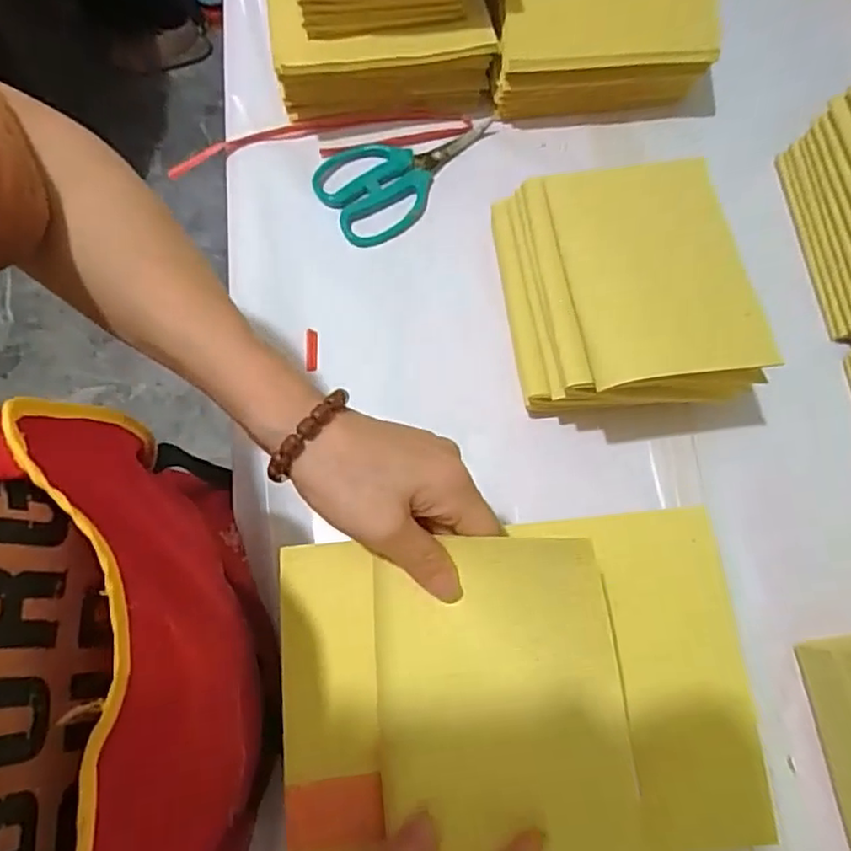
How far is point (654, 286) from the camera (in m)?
0.39
